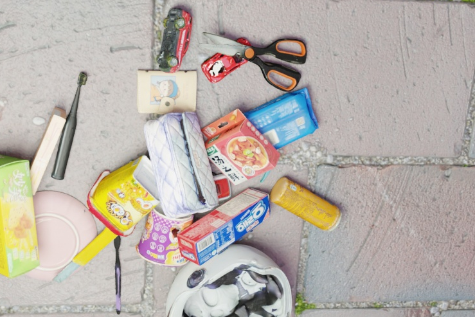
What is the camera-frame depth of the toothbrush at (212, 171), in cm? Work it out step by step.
Opposite edges: (149, 166), (224, 175)
Physical span across the line of sight ~ 15.2 cm
Apparent span = sqrt((224 - 149)**2 + (175 - 166)**2) = 76 px
Focal length ~ 590 px
Depth = focal length * physical span / apparent span = 590 * 15.2 / 76 = 118.0 cm
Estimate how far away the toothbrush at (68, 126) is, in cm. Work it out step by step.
Opposite edges: (82, 71), (56, 179)
Physical span across the line of sight ~ 21.3 cm
Apparent span = sqrt((82 - 56)**2 + (179 - 71)**2) = 111 px
Depth = focal length * physical span / apparent span = 590 * 21.3 / 111 = 113.2 cm
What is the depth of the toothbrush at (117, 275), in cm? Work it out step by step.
Opposite edges: (117, 235), (117, 314)
Physical span across the line of sight ~ 16.5 cm
Apparent span = 314 - 235 = 79 px
Depth = focal length * physical span / apparent span = 590 * 16.5 / 79 = 123.2 cm
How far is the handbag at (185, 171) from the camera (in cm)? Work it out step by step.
Opposite edges: (169, 113), (191, 215)
Physical span across the line of sight ~ 19.5 cm
Apparent span = sqrt((191 - 169)**2 + (215 - 113)**2) = 104 px
Depth = focal length * physical span / apparent span = 590 * 19.5 / 104 = 110.6 cm
